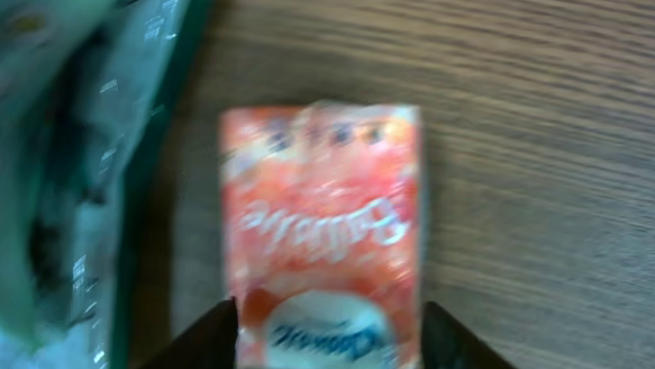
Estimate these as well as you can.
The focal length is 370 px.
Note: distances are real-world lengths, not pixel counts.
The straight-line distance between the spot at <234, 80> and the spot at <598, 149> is 11.9cm.
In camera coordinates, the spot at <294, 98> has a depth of 12.1cm.
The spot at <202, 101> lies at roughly 12.4cm from the camera.
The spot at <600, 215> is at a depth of 11.4cm.
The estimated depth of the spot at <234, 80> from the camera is 12.3cm.
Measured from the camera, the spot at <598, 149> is 11.3cm away.
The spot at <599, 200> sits 11.4cm from the camera.
